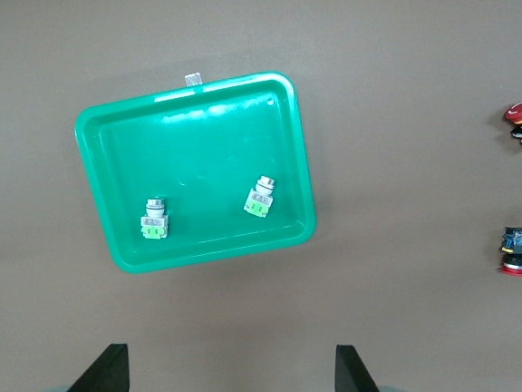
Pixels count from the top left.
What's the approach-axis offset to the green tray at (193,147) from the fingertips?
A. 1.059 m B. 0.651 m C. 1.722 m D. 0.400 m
D. 0.400 m
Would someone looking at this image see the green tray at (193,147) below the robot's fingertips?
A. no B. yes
A. no
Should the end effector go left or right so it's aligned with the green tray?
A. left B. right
A. left
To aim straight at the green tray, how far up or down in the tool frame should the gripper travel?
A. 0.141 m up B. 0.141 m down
A. 0.141 m up
